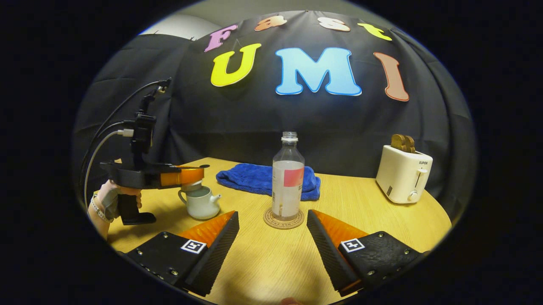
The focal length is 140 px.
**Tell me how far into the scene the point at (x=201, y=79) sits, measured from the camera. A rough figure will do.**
~632 mm

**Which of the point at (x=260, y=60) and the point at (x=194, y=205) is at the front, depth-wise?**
the point at (x=194, y=205)

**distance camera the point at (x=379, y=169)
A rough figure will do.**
~367 mm

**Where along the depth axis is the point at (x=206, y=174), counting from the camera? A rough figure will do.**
~520 mm

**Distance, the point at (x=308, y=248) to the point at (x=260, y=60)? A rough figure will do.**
~759 mm

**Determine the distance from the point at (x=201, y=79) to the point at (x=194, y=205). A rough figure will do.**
~821 mm

